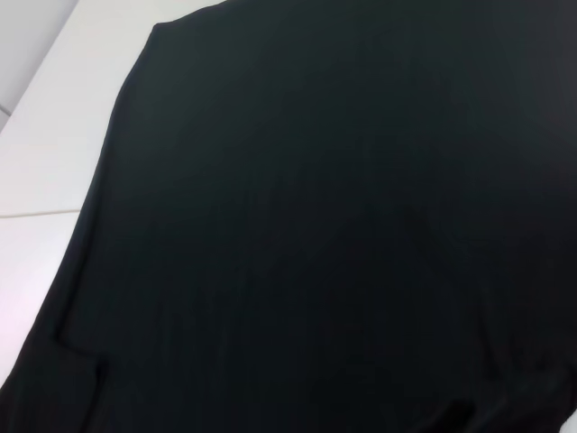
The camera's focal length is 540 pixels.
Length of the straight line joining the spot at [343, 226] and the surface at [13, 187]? Straight line: 0.522 m.
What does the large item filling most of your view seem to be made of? Dark fabric
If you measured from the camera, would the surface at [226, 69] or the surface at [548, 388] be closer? The surface at [548, 388] is closer.
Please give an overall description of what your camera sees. A large black or very dark cloth covers most of the view, lying mostly flat with some folds near the bottom. A pale surface with thin seam lines shows along the left side.
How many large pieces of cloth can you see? One
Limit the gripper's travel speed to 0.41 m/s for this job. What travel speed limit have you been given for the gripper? The gripper's travel speed limit is 0.41 m/s.
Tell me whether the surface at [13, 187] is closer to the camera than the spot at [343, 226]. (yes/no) No.
